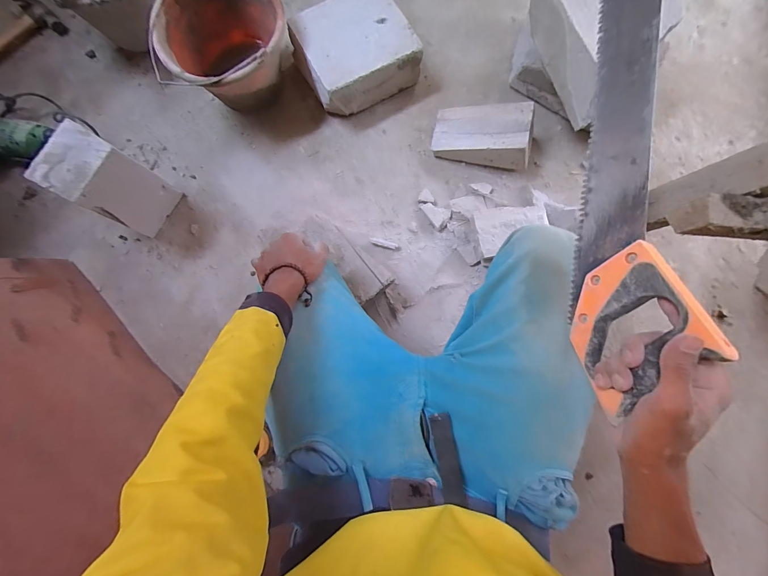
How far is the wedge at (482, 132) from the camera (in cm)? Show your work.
Edges: (432, 136), (532, 136)
True span ~ 22.3 cm
Span in pixels = 532 - 432 = 100 px
Focal length ~ 340 px
Distance from the camera = focal length * true span / span in pixels = 340 * 22.3 / 100 = 75.8 cm
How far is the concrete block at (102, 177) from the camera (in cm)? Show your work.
Edges: (45, 143), (165, 222)
True span ~ 28.8 cm
Span in pixels = sqrt((165 - 45)**2 + (222 - 143)**2) = 144 px
Distance from the camera = focal length * true span / span in pixels = 340 * 28.8 / 144 = 68.0 cm
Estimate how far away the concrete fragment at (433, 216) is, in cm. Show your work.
Edges: (421, 203), (441, 230)
True span ~ 7.4 cm
Span in pixels = sqrt((441 - 421)**2 + (230 - 203)**2) = 34 px
Distance from the camera = focal length * true span / span in pixels = 340 * 7.4 / 34 = 74.0 cm
